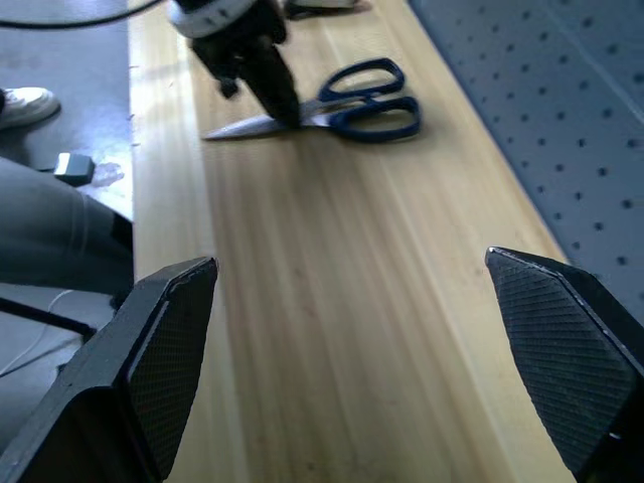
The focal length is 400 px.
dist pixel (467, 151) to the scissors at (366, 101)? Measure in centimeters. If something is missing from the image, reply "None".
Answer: ~9.6 cm
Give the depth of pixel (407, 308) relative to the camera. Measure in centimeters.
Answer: I'd say 25.7 cm.
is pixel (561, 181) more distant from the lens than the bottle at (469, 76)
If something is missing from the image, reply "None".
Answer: None
